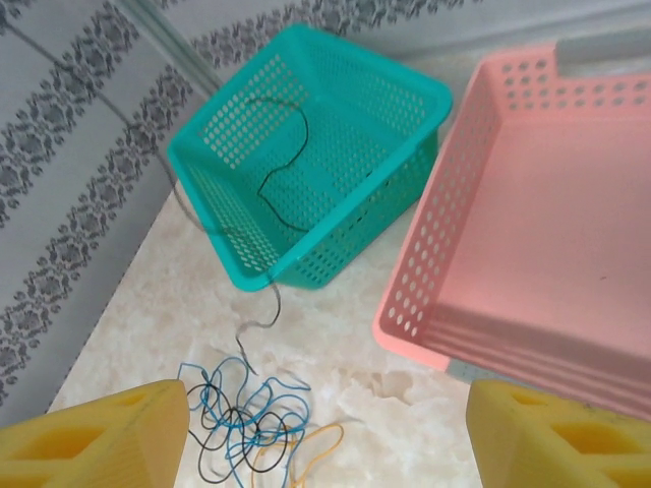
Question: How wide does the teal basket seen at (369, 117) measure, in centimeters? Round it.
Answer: approximately 26 cm

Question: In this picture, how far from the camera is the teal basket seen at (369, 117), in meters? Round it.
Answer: approximately 0.51 m

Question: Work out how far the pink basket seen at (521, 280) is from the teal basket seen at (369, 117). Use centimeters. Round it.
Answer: approximately 28 cm

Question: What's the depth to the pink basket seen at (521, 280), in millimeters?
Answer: approximately 341 mm

